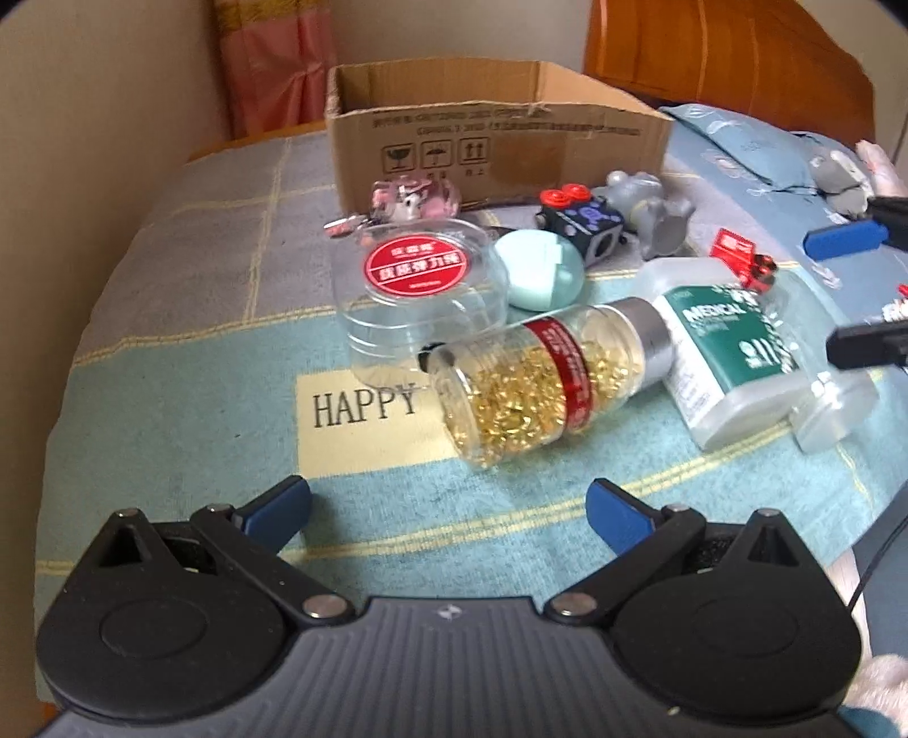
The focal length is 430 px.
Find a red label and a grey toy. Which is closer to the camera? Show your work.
Red label: at (414, 265), depth: about 17.5 cm
Grey toy: at (657, 218), depth: about 22.9 cm
Depths: 17.5 < 22.9
Answer: red label
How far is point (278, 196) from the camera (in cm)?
29.8
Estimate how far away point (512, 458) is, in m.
0.165
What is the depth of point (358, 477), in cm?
15.9
